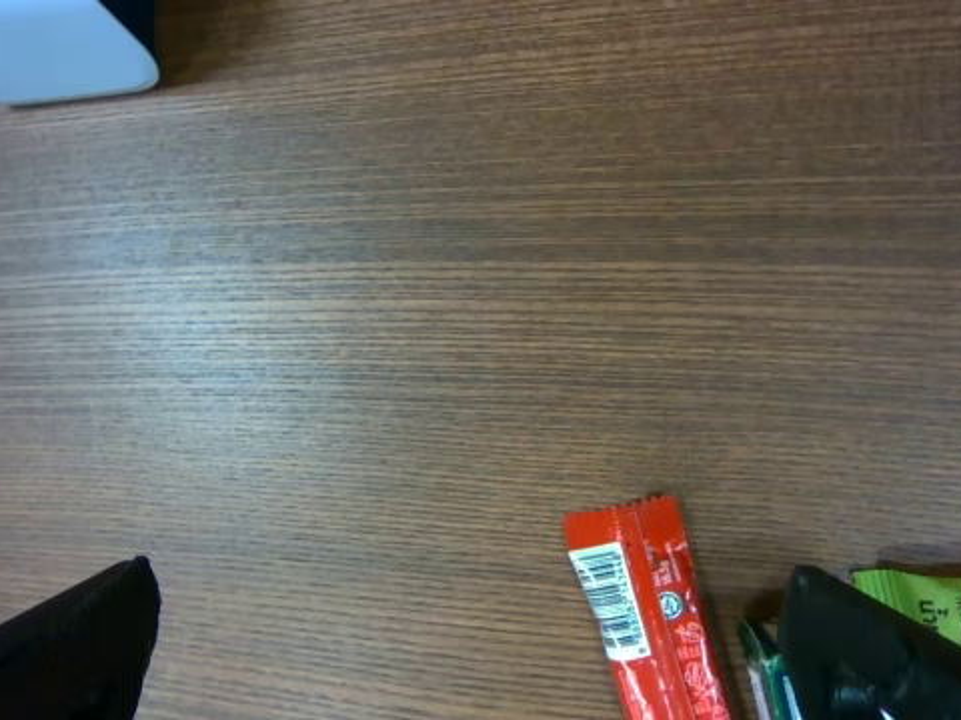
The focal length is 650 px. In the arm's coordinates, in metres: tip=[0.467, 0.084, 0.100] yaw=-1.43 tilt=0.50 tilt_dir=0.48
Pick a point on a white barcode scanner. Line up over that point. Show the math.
White barcode scanner: at (17, 51)
Where the gripper would land: (531, 484)
Error right in the image ≈ -0.167 m
Error up in the image ≈ 0.139 m
Image right, in the arm's axes = (cos(yaw), sin(yaw)) = (cos(-1.43), sin(-1.43)) = (0.140, -0.990)
Image up, in the arm's axes = (-sin(yaw), cos(yaw)) = (0.990, 0.140)
Move = error right · image right + error up · image up = -0.167 · (0.140, -0.990) + 0.139 · (0.990, 0.140) = (0.114, 0.185) m
New position = tip + move = (0.467, 0.084) + (0.114, 0.185) = (0.581, 0.269) m
Distance to move = √(0.114² + 0.185²) = 0.217 m
Lined up to begin with (within 0.02 m)? 0.217 ≥ 0.02, so no
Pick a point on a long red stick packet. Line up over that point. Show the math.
Long red stick packet: at (645, 609)
Where the gripper would land: (531, 484)
Error right in the image ≈ 0.034 m
Error up in the image ≈ -0.034 m
Image right, in the arm's axes = (cos(yaw), sin(yaw)) = (cos(-1.43), sin(-1.43)) = (0.140, -0.990)
Image up, in the arm's axes = (-sin(yaw), cos(yaw)) = (0.990, 0.140)
Move = error right · image right + error up · image up = 0.034 · (0.140, -0.990) + (-0.034) · (0.990, 0.140) = (-0.029, -0.038) m
New position = tip + move = (0.467, 0.084) + (-0.029, -0.038) = (0.438, 0.046) m
Distance to move = √((-0.029)² + (-0.038)²) = 0.048 m
Lined up to begin with (within 0.02 m)? 0.048 ≥ 0.02, so no
